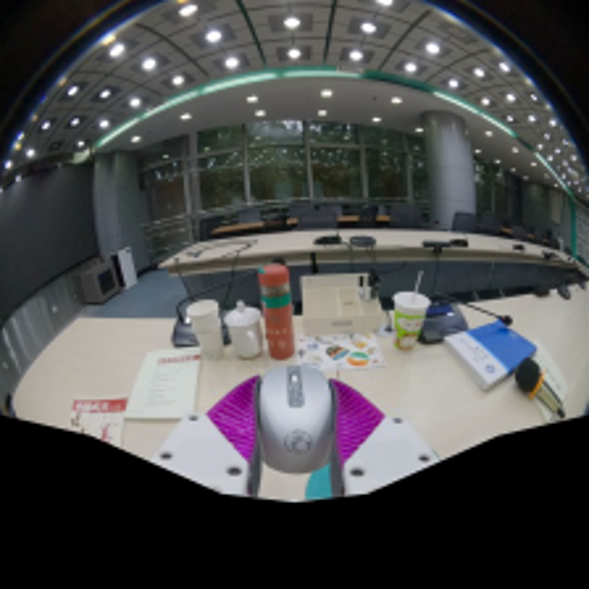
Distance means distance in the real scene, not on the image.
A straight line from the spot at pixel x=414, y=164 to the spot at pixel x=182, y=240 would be 20 ft long.
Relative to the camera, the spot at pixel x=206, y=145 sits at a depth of 13 ft.
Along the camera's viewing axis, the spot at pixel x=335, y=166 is 15 ft out.
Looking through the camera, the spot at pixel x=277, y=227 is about 9 ft away.
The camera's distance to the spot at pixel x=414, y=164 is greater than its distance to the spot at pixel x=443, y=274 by 8 ft.
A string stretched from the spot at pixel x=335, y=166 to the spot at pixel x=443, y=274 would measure 12 ft.
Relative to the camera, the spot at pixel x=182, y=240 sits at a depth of 16 ft.
